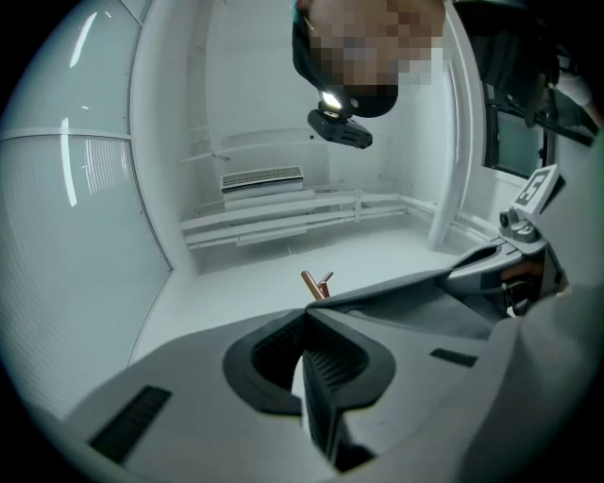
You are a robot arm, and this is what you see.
the spot at pixel (344,189) behind the spot at pixel (235,182) (depth):
0.6 m
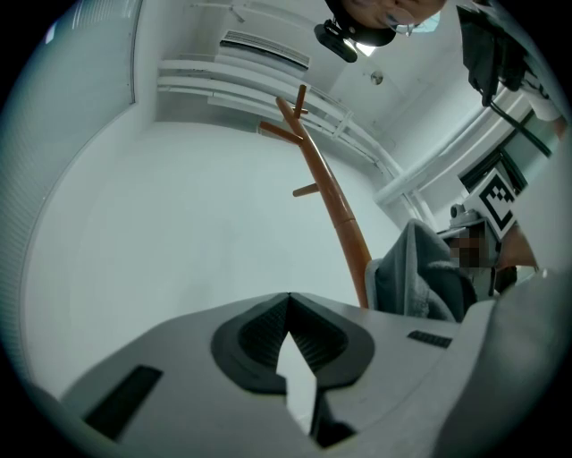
the spot at pixel (365,123) behind the spot at pixel (234,247) (depth):
0.9 m
